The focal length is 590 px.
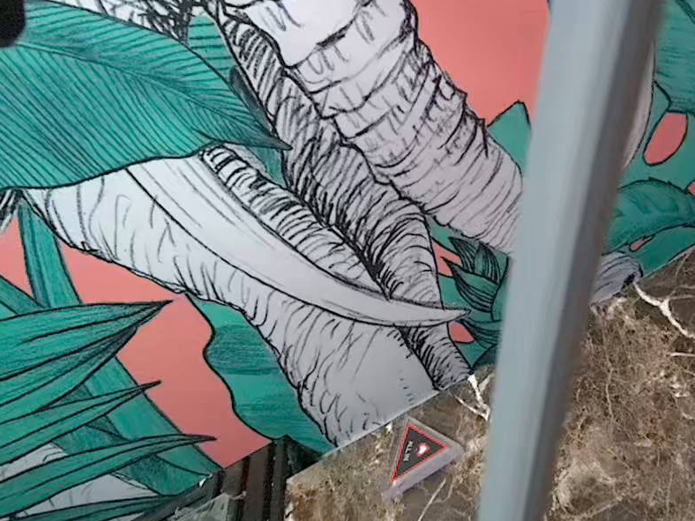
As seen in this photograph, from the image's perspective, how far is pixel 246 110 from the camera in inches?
17.93

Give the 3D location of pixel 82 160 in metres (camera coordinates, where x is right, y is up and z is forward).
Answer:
(-0.177, 0.064, 0.471)

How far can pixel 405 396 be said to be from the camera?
58.6 cm

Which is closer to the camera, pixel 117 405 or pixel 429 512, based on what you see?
pixel 429 512

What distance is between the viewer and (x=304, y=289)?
1.727 feet

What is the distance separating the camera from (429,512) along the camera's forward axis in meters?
0.43

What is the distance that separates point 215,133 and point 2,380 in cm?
27.3

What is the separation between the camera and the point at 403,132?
46.3 centimetres

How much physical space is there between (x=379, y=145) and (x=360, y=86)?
0.145 ft

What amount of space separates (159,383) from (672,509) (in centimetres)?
43.3

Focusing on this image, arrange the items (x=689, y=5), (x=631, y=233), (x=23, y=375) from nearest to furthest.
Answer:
(x=689, y=5) → (x=631, y=233) → (x=23, y=375)

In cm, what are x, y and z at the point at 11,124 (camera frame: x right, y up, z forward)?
(-21.4, 8.3, 46.0)

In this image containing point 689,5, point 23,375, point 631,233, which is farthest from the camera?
point 23,375

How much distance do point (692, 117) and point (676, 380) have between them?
0.22 meters

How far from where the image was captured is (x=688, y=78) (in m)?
0.44

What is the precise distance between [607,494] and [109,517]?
0.50 metres

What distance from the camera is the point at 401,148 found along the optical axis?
469mm

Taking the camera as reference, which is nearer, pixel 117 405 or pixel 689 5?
pixel 689 5

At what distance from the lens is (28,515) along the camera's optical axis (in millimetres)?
633

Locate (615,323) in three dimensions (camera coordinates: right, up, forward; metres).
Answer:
(0.219, -0.049, 0.449)

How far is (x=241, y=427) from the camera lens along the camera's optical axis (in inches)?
23.51

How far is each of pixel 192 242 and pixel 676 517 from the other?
394 mm

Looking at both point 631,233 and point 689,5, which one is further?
point 631,233
